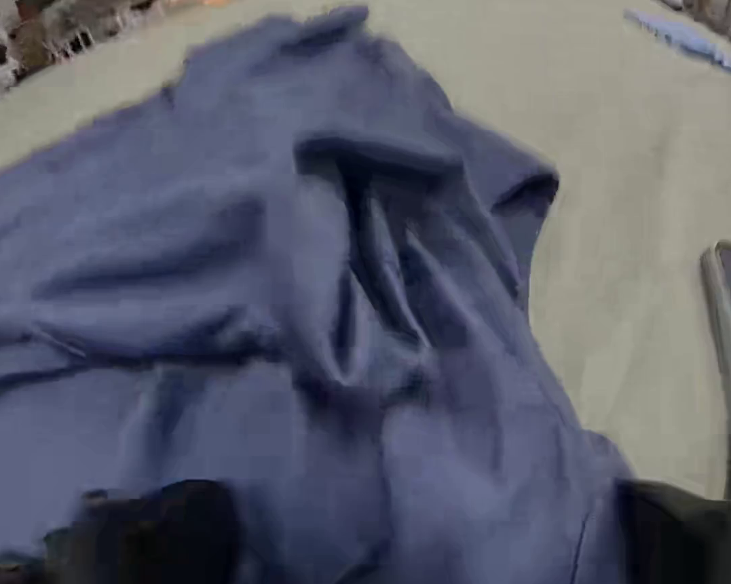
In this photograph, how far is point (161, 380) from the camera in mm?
98

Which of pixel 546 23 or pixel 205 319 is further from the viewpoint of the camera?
pixel 546 23

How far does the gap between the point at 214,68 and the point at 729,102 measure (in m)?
0.446

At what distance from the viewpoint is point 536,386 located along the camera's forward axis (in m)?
0.080

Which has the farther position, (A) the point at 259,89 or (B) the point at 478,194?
(A) the point at 259,89

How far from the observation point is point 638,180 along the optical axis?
0.522 feet

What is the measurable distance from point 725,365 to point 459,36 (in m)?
0.327

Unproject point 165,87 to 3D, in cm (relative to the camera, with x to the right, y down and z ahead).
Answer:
(-16.4, -16.0, 25.6)

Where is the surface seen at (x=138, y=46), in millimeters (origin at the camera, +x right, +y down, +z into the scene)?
(-379, -389, 476)

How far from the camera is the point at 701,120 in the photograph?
19.7 cm

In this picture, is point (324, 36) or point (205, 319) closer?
point (205, 319)

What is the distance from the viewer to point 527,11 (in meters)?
0.354

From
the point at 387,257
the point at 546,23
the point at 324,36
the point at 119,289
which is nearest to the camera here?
the point at 387,257

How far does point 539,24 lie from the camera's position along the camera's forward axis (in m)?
0.317

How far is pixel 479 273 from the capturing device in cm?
9.9

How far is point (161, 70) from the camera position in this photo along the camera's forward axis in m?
0.338

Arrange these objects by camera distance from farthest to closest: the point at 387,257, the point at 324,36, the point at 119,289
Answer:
the point at 324,36 > the point at 119,289 > the point at 387,257

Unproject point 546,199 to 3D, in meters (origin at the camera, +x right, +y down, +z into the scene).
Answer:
(0.073, -0.039, 0.143)

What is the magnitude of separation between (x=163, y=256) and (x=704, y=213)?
0.805 feet

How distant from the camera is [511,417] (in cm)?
7.7

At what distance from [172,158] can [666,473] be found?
26.1 centimetres

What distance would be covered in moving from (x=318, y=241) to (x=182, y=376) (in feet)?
0.177

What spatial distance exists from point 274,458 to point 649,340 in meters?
0.126
